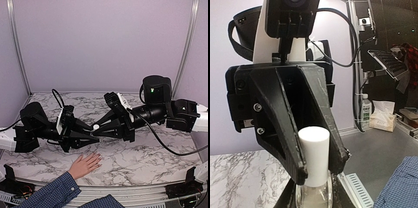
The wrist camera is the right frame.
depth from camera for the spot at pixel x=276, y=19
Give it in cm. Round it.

I'd estimate 9 centimeters.

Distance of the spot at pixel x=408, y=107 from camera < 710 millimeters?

nope

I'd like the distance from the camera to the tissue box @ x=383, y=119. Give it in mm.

Roughly 720 millimeters from the viewpoint.

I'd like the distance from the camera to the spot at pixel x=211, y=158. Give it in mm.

Estimated at 616 millimeters.

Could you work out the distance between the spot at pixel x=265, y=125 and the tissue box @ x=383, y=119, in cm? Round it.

Around 73 centimeters.

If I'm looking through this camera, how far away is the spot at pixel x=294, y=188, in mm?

Close to 68 millimeters.

